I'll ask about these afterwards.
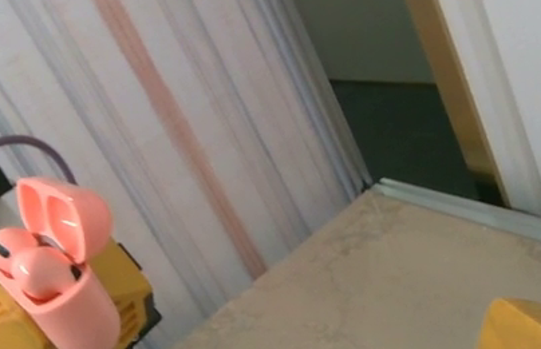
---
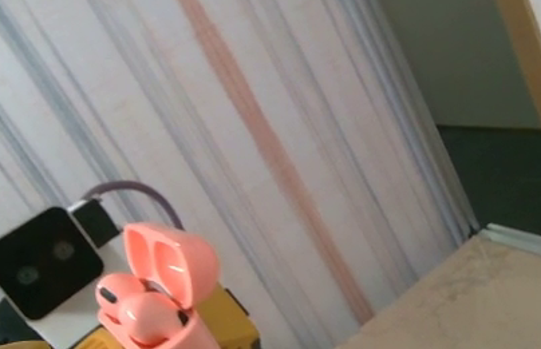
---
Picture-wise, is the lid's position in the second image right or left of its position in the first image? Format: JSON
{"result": "right"}
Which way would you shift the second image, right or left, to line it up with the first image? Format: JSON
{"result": "left"}
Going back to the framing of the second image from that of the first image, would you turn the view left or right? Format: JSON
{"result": "left"}
